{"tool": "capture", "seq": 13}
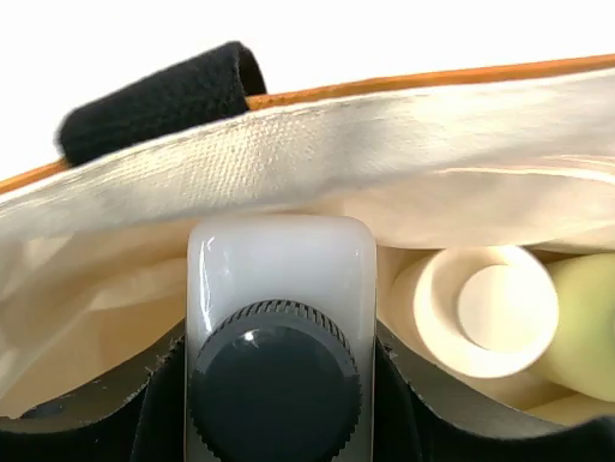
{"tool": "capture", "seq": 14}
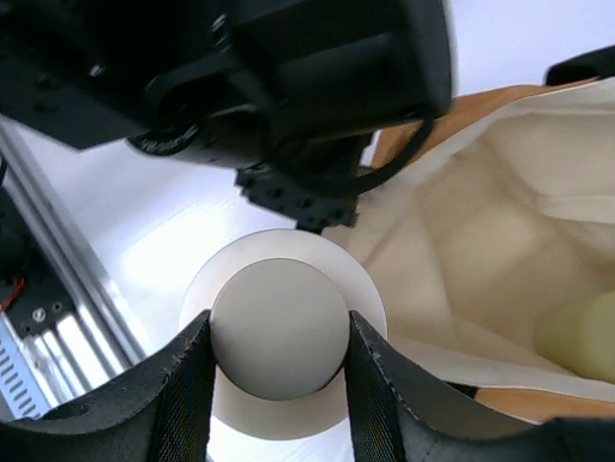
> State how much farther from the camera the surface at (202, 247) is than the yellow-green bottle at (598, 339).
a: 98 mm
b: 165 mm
b
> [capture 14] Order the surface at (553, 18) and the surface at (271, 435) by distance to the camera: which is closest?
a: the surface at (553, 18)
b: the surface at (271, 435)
b
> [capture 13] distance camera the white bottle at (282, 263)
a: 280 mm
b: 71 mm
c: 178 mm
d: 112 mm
d
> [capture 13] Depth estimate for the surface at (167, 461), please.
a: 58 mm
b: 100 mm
b
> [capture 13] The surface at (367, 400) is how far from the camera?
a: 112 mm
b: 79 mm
a
